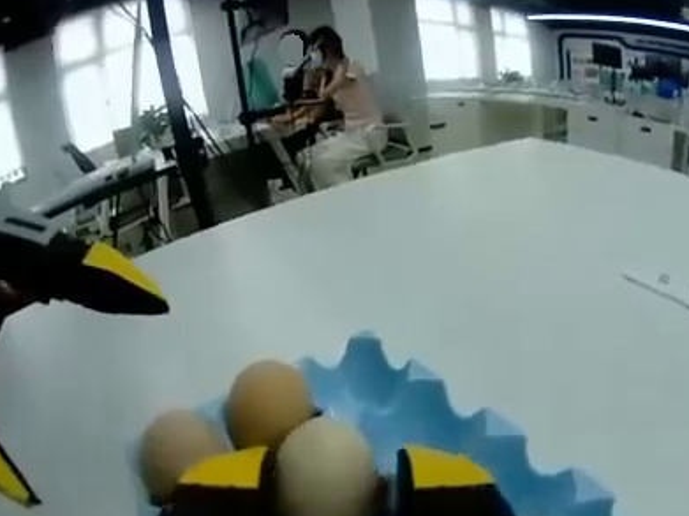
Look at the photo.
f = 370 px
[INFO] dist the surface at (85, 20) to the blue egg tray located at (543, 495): 482.0 cm
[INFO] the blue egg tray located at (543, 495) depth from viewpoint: 10.5 cm
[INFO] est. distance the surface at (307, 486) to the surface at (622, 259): 35.5 cm
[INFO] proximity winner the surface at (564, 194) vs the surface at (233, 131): The surface at (564, 194)
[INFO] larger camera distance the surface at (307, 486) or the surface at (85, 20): The surface at (85, 20)
